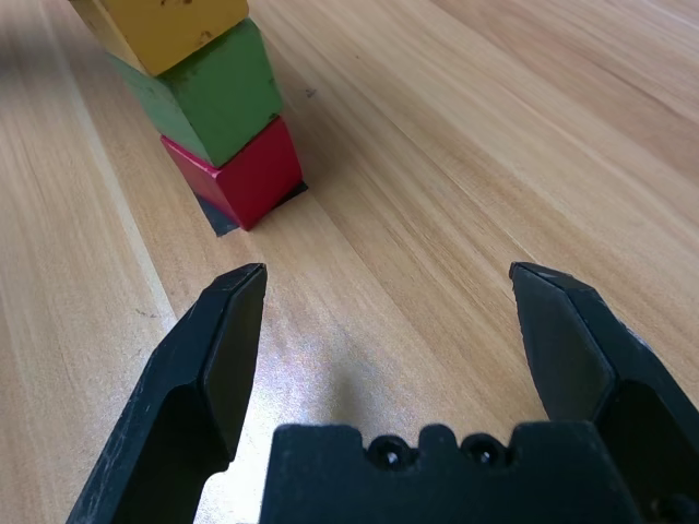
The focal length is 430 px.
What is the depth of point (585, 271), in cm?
16.7
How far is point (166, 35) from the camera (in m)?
0.125
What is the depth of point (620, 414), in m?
0.079
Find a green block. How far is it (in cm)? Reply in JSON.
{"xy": [212, 103], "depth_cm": 15.2}
